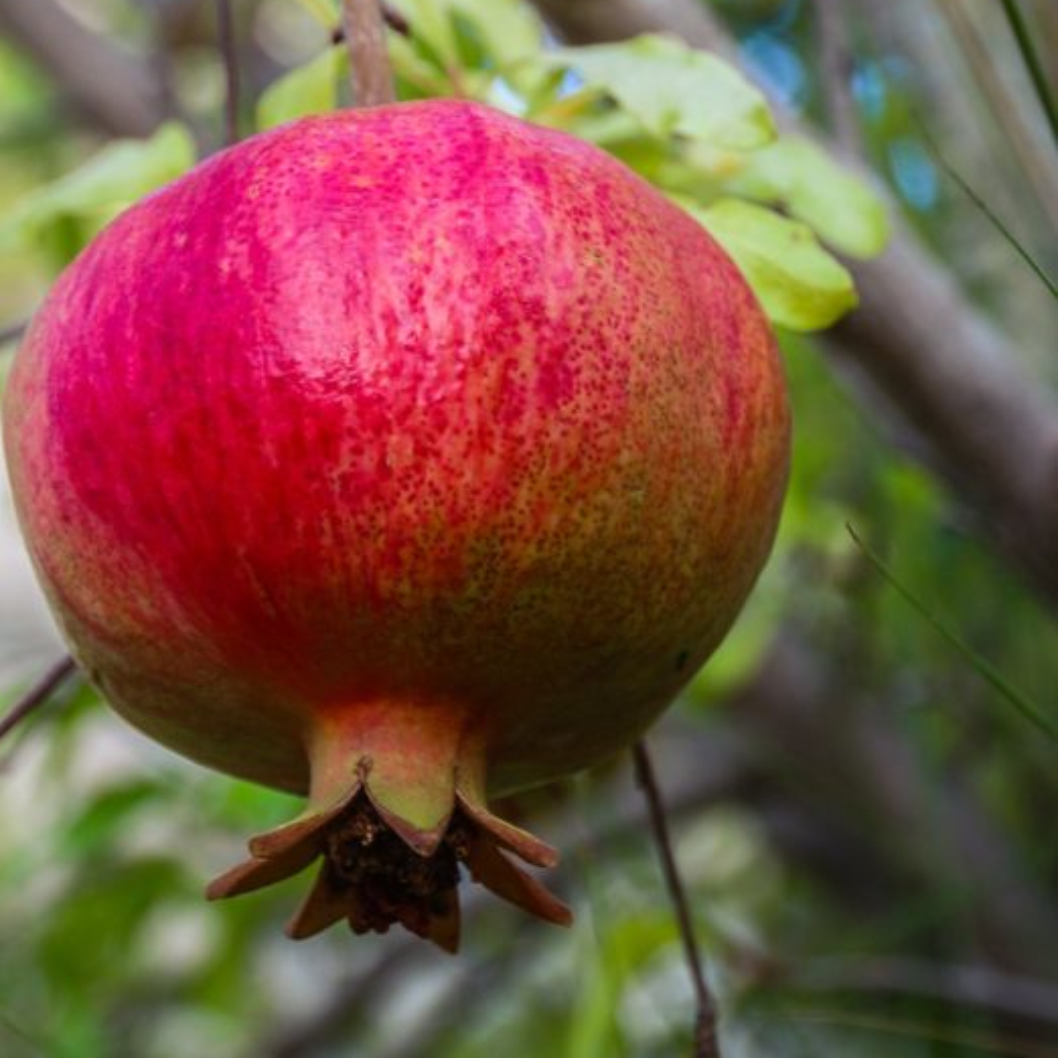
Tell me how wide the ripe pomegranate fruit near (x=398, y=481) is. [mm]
92 millimeters
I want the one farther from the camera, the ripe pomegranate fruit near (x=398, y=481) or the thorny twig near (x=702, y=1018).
the thorny twig
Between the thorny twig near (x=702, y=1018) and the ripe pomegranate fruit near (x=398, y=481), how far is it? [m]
0.117 meters
